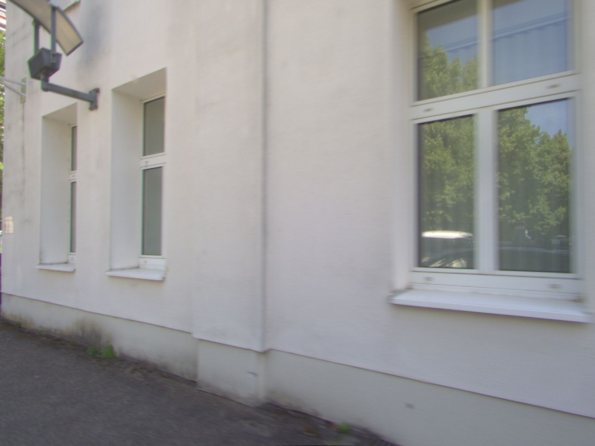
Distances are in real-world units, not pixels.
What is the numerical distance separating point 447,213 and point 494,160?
70 cm

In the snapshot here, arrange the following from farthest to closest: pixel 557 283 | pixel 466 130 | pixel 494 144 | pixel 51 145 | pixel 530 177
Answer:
pixel 51 145 > pixel 466 130 > pixel 530 177 > pixel 494 144 > pixel 557 283

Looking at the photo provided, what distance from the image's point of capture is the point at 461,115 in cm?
274

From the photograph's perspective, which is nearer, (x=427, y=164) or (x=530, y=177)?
(x=530, y=177)

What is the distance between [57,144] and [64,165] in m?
0.34

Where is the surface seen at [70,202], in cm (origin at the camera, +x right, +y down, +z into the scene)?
(-374, -33, 626)

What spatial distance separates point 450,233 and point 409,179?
27.8 inches

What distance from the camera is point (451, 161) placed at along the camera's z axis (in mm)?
3212

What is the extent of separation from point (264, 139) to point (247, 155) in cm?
22

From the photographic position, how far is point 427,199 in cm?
327

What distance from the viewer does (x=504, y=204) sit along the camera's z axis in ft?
8.45

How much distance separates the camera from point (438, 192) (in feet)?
10.7

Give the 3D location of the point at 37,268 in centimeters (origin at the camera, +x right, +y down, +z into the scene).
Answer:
(-407, 70, 595)

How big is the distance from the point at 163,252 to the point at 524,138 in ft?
13.6

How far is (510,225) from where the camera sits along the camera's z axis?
2.78 metres

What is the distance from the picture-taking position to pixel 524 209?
8.67 ft

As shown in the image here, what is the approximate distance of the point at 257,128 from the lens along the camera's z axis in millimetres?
3238

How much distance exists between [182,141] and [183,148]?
0.08 m

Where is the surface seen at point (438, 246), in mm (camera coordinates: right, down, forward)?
(1278, 205, 3244)

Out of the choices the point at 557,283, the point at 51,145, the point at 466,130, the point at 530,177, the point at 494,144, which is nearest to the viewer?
the point at 557,283

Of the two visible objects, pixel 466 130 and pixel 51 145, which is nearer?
pixel 466 130

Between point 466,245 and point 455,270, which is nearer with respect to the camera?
point 455,270

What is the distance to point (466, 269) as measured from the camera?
3071 millimetres
